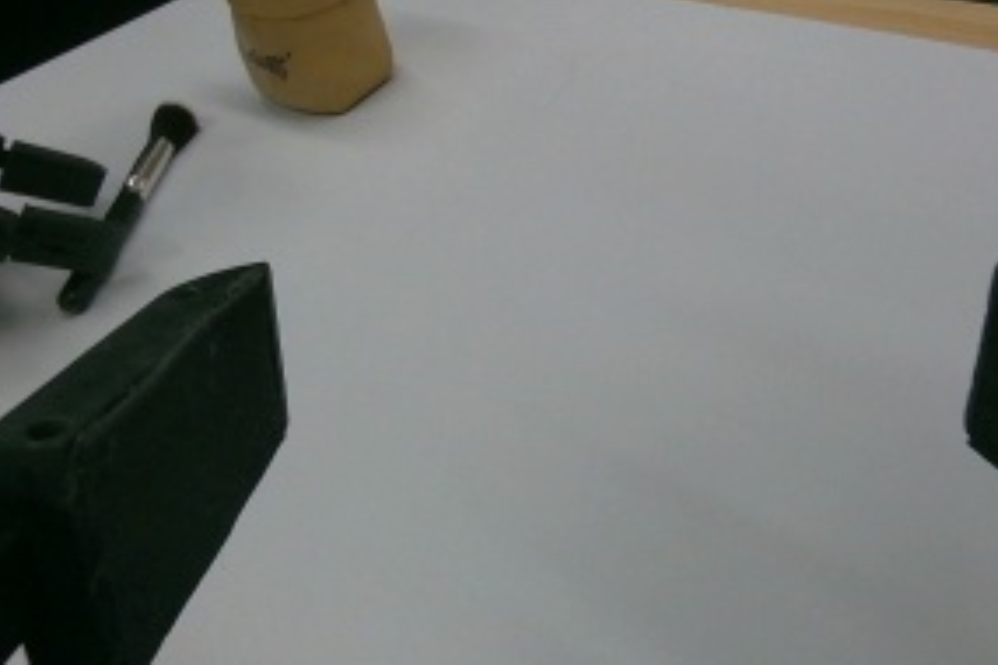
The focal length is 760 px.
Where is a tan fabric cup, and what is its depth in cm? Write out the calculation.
Location: (306, 15)
Edge pixels: (240, 43), (375, 5)
Size in the image = √((375 - 240)² + (43 - 5)²) = 140 px
Real size ≈ 7.4 cm
Distance = focal length × real size / size in the image = 760 × 7.4 / 140 = 40.2 cm
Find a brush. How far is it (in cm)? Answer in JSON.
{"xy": [173, 124], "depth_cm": 41.1}
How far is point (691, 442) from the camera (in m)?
0.236
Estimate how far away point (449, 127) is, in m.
0.393
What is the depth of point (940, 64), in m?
0.380
